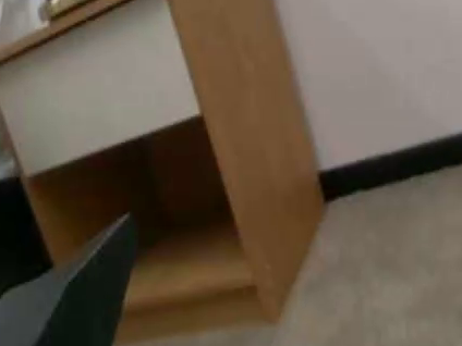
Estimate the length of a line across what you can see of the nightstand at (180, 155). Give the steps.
Physical size ~ 48.8 cm
Opposite edges: (32, 209), (303, 112)
Size in pixels = sqrt((303 - 32)**2 + (209 - 112)**2) = 288 px
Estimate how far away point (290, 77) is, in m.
1.013
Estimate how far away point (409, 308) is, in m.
0.725
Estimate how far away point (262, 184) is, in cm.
85.3
